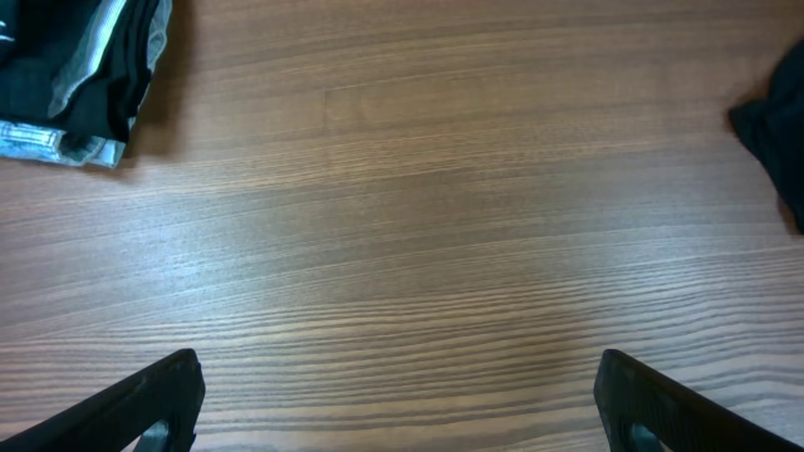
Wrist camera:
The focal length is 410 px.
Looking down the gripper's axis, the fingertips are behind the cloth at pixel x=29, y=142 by 10.6 in.
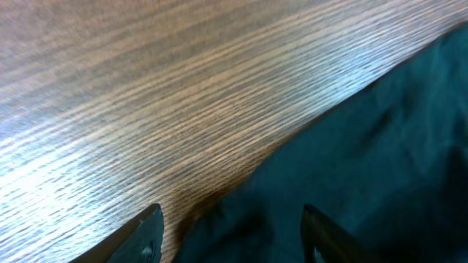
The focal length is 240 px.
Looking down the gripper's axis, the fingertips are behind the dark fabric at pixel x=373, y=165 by 1.5 in.
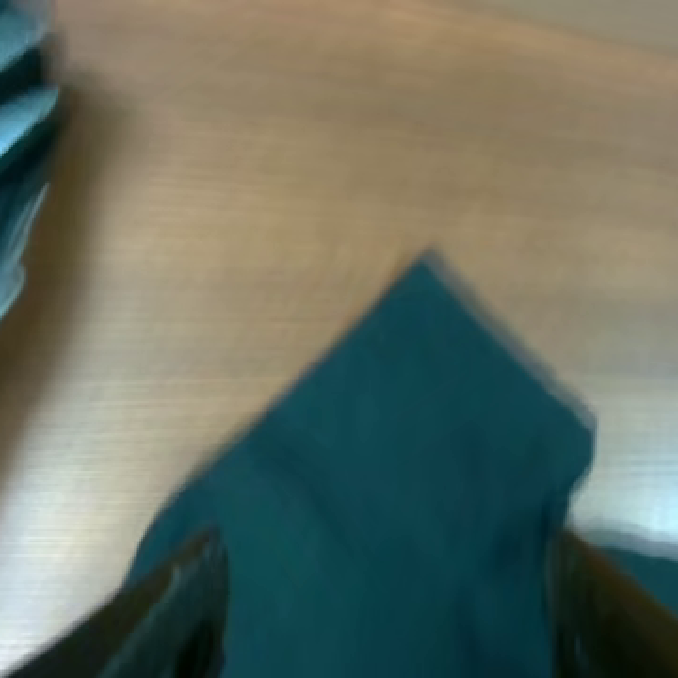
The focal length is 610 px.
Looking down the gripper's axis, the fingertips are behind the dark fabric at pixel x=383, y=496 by 5.8 in.
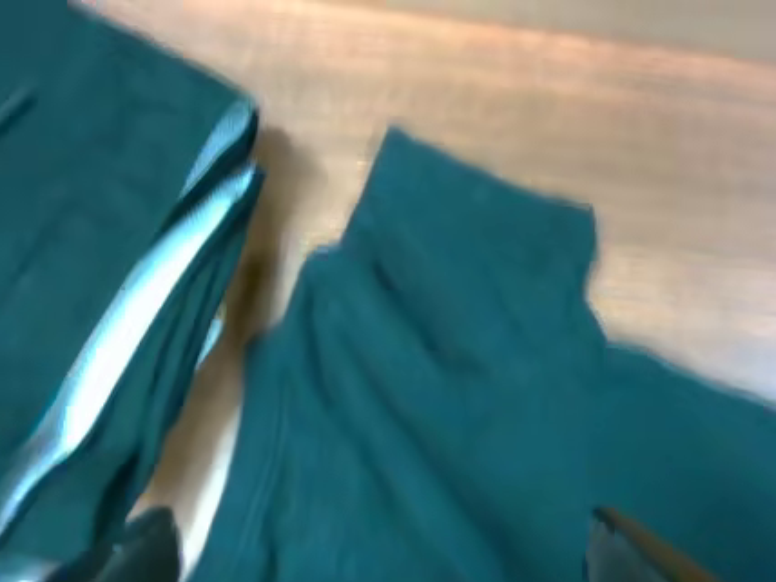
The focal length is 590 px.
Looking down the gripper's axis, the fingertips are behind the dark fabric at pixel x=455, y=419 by 7.2 in.
